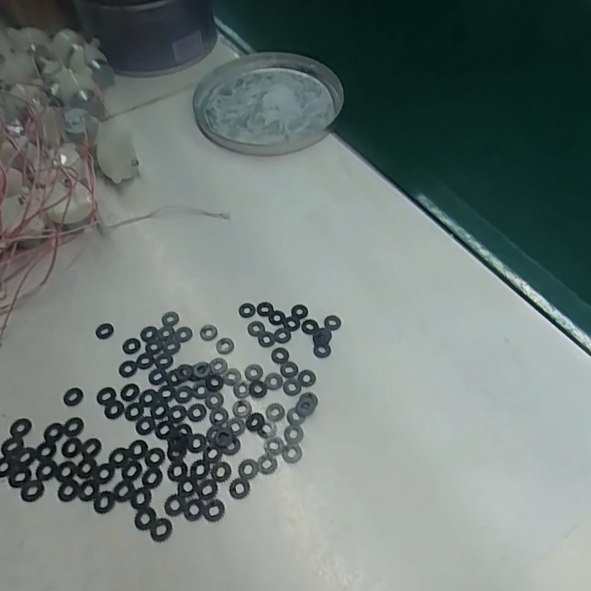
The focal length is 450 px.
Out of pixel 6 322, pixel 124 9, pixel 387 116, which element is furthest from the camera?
pixel 387 116

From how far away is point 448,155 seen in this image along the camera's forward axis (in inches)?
21.81

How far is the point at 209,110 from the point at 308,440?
301 mm

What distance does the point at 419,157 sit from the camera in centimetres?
53.3

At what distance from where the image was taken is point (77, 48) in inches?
16.37

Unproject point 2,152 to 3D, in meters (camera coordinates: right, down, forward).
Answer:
(-0.212, -0.103, 0.327)

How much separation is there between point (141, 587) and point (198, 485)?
4.9 centimetres

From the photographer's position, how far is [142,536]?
0.223 meters

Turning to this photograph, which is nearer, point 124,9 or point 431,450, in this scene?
point 431,450

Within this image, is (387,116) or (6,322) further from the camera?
(387,116)

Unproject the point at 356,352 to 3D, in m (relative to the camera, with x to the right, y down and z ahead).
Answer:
(0.038, 0.035, 0.277)

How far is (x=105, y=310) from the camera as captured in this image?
0.289 meters

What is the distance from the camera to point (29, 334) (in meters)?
0.283

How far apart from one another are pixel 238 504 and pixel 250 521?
0.011 m

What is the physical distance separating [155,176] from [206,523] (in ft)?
0.836

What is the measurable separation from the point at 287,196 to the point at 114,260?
0.134 m

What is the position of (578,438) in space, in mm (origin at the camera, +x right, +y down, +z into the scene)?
(154, 78, 246)

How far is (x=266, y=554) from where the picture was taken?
0.217 metres

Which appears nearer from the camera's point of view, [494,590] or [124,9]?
[494,590]

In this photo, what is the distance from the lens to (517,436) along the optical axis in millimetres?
247

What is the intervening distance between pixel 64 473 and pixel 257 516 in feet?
0.344

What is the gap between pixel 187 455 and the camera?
24.3 cm

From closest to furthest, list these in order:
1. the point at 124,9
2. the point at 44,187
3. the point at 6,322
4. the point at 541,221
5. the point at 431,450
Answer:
the point at 431,450, the point at 6,322, the point at 44,187, the point at 124,9, the point at 541,221
